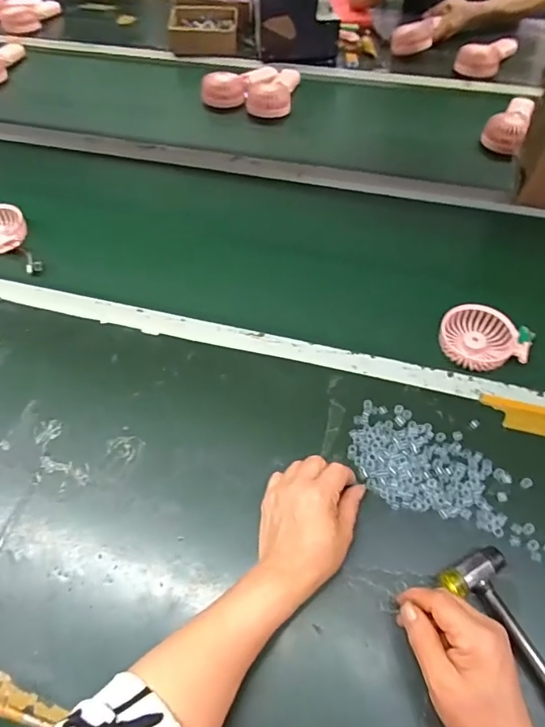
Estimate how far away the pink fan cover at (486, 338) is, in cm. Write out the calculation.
Endpoints: (438, 336), (535, 336)
Real span ≈ 12.6 cm
Span in the image = 535 − 438 = 97 px
Focal length ≈ 470 px
Depth = focal length × real span ÷ span in the image = 470 × 12.6 ÷ 97 = 61.1 cm
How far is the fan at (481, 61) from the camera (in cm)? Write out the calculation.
Endpoints: (454, 60), (516, 51)
Real span ≈ 13.1 cm
Span in the image = √((516 − 454)² + (60 − 51)²) = 63 px
Depth = focal length × real span ÷ span in the image = 470 × 13.1 ÷ 63 = 97.7 cm
